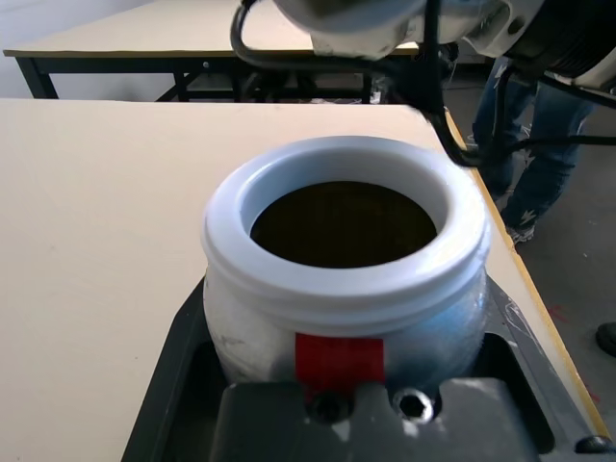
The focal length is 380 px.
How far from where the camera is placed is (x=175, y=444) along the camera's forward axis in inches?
2.62

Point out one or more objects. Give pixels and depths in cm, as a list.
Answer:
- bottle [346,280]: 6.1 cm

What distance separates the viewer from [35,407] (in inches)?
8.48

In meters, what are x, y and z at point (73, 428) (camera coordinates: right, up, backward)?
(-0.129, -0.108, -0.207)

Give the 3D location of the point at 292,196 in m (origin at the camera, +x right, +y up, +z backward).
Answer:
(-0.004, 0.009, -0.094)

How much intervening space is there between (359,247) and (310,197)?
0.019m

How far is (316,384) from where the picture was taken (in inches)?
2.54

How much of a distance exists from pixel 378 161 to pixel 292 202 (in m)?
0.023

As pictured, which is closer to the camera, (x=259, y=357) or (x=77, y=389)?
(x=259, y=357)

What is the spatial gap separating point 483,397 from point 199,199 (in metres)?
0.375

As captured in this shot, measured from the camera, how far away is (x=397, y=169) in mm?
88

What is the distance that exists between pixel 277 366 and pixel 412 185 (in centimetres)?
5.0

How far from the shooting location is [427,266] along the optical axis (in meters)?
0.062

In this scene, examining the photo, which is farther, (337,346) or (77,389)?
(77,389)

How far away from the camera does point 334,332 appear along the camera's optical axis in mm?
62

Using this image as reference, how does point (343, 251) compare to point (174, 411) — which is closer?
point (174, 411)

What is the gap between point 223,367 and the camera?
8.0cm

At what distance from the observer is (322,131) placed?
1.856 feet
